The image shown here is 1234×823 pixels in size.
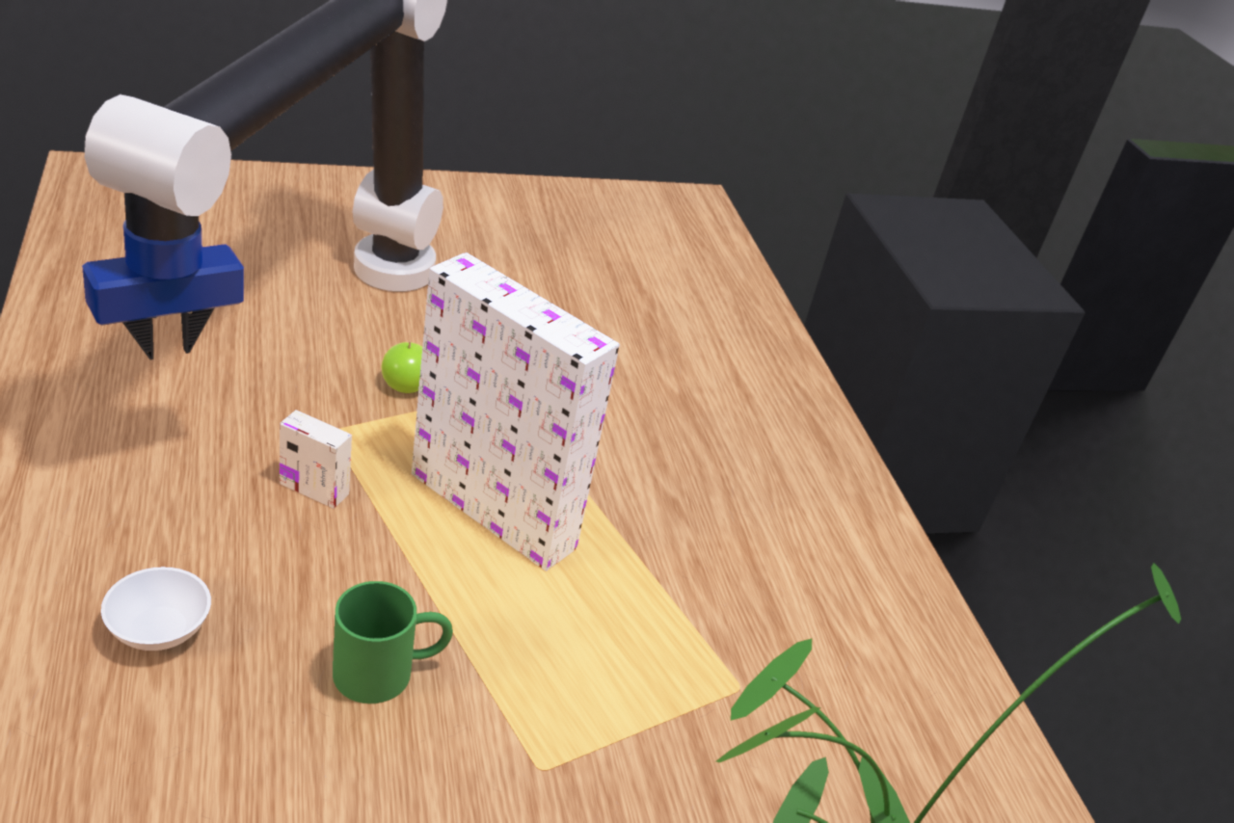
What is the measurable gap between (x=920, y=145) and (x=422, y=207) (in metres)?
3.364

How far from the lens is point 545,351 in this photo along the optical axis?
1148 millimetres

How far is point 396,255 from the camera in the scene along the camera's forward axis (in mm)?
1648

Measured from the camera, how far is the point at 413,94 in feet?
4.891

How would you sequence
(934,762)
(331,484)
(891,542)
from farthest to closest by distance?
(891,542) → (331,484) → (934,762)

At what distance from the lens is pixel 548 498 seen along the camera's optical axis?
1.234 metres

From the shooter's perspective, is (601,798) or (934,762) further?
(934,762)

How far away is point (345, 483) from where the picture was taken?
1.310 meters

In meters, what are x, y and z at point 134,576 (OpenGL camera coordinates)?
(-0.459, -0.157, -1.144)

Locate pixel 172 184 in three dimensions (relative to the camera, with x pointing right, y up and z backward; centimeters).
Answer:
(-39.0, 19.9, -105.5)

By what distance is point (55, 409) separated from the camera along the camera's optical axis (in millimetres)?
1358

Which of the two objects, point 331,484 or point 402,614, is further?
point 331,484

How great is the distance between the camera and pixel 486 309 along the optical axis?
1.177m

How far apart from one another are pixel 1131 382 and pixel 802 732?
9.708ft

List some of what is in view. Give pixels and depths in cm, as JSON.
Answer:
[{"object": "mug", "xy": [382, 658], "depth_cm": 108.0}, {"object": "bowl", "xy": [156, 608], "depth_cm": 115.5}]

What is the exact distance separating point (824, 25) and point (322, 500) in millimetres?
4735

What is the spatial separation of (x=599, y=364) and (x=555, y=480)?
0.466 feet

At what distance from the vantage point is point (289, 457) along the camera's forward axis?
1.293 meters
